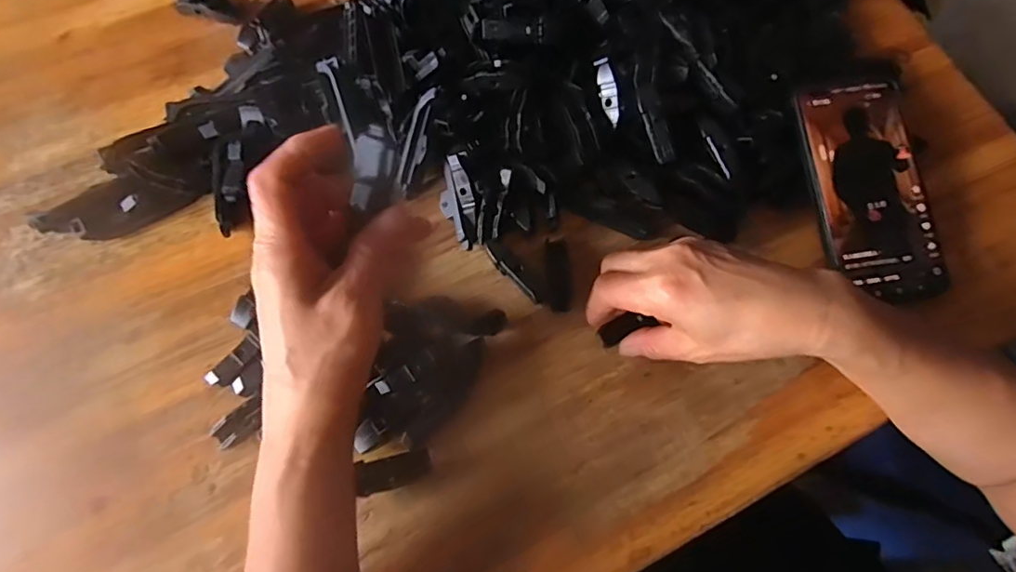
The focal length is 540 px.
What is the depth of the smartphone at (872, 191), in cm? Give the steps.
Edges: (838, 80), (897, 303)
Actual size across the view ≈ 15.8 cm
Size in the image = √((897 − 838)² + (303 − 80)²) = 231 px
Depth = focal length × actual size ÷ size in the image = 540 × 15.8 ÷ 231 = 36.9 cm
